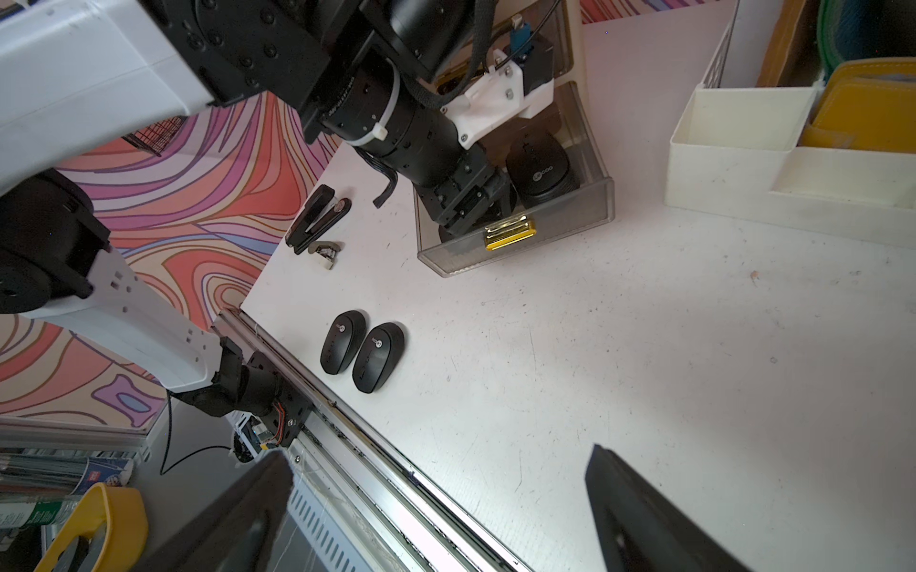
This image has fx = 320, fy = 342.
### Would the gold handle @ [513, 229] be described as being to the right of the gripper?
yes

### Moving the gripper 10 cm ahead, are its fingertips carried past the gold handle @ [513, 229]?
no

### Considering the location of the mouse @ [383, 346], what displacement along the camera's left/right, up/down and forward/back would the gold handle @ [513, 229] need to reach it? Roughly is fine.
left by 15 cm, then down by 13 cm, then forward by 12 cm

